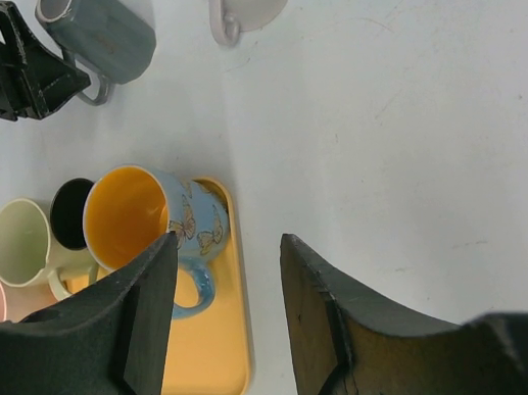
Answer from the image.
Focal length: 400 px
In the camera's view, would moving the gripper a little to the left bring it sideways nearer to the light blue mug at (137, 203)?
yes
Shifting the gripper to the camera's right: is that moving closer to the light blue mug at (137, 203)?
no
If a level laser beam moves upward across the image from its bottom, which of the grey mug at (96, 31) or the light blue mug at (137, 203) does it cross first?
the light blue mug
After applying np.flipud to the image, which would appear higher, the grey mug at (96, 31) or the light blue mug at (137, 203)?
the light blue mug
